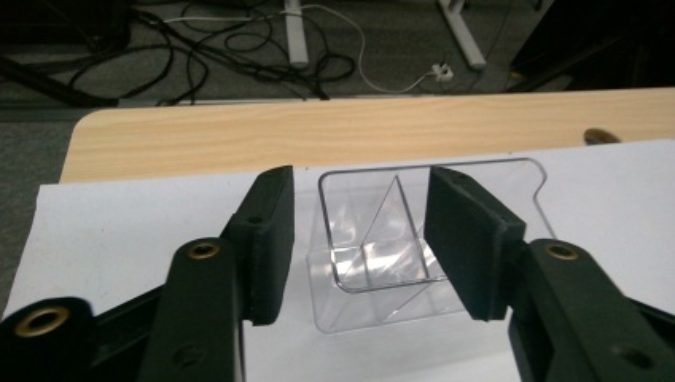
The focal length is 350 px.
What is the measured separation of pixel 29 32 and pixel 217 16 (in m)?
0.603

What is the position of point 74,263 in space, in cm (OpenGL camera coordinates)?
(-17.6, -4.9, -22.9)

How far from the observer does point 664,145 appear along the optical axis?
1.197 feet

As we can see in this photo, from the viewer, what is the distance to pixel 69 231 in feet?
0.786

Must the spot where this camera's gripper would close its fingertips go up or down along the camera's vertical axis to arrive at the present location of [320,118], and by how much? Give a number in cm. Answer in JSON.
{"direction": "up", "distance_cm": 7.9}

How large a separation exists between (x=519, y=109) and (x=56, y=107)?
130.4 cm

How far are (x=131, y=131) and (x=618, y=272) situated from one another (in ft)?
1.433

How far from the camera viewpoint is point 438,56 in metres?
1.423

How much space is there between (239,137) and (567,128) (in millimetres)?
363

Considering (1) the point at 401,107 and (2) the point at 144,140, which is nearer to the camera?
(2) the point at 144,140

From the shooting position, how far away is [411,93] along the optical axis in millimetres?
1289

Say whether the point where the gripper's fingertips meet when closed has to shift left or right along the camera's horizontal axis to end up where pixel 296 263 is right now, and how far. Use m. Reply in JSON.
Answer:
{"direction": "left", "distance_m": 0.039}

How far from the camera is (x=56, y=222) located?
0.242 m

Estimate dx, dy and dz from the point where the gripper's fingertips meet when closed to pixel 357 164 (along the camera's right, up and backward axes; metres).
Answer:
(0.010, 0.031, -0.214)

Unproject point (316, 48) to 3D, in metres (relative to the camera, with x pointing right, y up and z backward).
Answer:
(-0.078, 0.555, -1.345)

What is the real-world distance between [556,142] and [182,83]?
114.0cm

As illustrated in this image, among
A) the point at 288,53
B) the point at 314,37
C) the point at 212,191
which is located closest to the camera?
the point at 212,191

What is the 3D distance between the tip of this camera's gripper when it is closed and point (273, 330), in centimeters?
15.0

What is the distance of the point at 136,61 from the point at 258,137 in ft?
3.708

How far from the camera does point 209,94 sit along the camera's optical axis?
1.155 meters

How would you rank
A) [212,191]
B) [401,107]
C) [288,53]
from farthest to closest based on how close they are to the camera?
1. [288,53]
2. [401,107]
3. [212,191]

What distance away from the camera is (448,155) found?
0.347 meters

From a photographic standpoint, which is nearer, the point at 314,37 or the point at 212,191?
the point at 212,191

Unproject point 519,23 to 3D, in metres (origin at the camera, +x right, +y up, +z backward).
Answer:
(0.880, 0.801, -1.635)

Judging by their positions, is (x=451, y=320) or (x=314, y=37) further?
(x=314, y=37)

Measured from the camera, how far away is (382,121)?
14.12 inches

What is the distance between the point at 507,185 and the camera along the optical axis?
308mm
